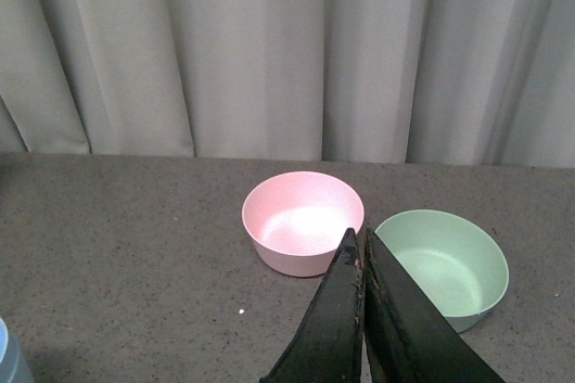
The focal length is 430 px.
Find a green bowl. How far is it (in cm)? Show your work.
Position in the image: (456, 263)
Opposite edges: (412, 210), (492, 306)
Apparent span = √((492 - 412)² + (306 - 210)²) = 125 px
Real span ≈ 10.8 cm
Depth = focal length × real span / apparent span = 430 × 10.8 / 125 = 37.2 cm
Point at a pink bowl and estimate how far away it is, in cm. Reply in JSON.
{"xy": [298, 214], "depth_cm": 47.2}
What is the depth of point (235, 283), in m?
0.403
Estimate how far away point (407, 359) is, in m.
0.065
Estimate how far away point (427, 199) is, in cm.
51.5
